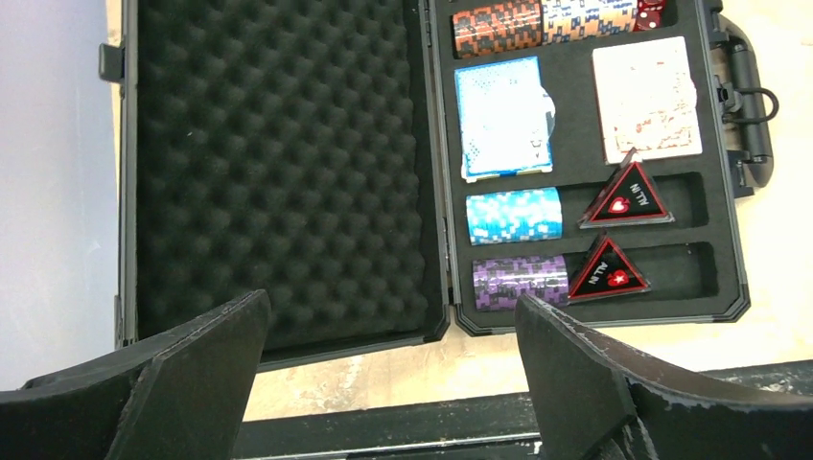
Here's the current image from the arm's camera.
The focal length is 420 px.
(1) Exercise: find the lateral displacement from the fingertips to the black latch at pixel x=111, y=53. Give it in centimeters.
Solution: Left 14.9 centimeters.
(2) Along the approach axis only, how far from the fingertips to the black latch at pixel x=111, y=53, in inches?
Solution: 5.1 inches.
